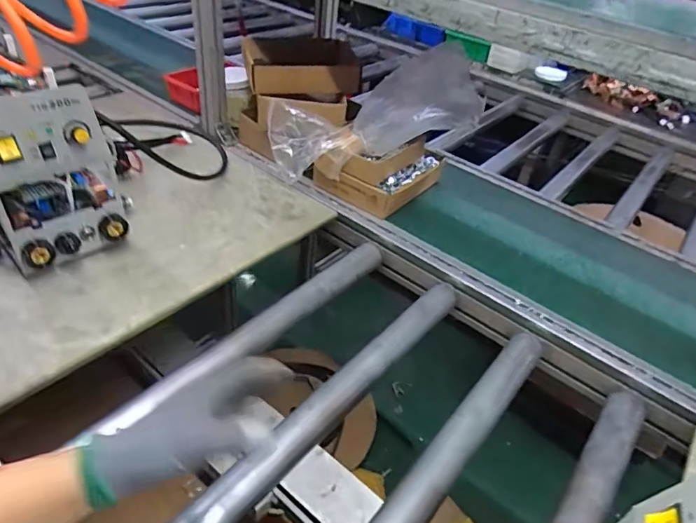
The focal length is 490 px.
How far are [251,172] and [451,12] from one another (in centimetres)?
49.5

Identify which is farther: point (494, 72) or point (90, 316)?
point (494, 72)

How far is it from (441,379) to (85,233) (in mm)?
1105

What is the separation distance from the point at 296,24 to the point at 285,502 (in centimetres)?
175.3

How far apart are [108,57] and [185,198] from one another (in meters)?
0.82

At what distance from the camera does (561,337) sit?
0.73m

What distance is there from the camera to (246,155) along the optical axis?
1023 millimetres

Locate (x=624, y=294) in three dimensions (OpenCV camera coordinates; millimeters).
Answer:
(453, 55, 797)

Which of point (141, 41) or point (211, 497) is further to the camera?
point (141, 41)

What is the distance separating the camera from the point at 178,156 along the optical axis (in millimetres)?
994

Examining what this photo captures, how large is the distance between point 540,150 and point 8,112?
151.2 centimetres

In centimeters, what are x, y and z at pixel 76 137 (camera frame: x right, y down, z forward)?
(-34.0, -15.6, 61.0)

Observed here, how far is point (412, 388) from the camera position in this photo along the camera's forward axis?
1495 millimetres

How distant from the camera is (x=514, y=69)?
5.488ft

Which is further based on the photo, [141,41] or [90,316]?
[141,41]

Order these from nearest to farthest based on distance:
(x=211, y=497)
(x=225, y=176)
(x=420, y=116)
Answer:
(x=211, y=497)
(x=420, y=116)
(x=225, y=176)

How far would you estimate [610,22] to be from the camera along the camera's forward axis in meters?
0.55

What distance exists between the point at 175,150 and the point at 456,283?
24.67 inches

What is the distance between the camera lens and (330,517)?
705 millimetres

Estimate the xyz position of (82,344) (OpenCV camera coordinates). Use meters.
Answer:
(-0.323, 0.101, 0.592)

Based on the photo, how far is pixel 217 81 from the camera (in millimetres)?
1118

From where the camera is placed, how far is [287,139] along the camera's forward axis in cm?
91.0

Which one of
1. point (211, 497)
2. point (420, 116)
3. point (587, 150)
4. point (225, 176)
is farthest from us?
point (587, 150)
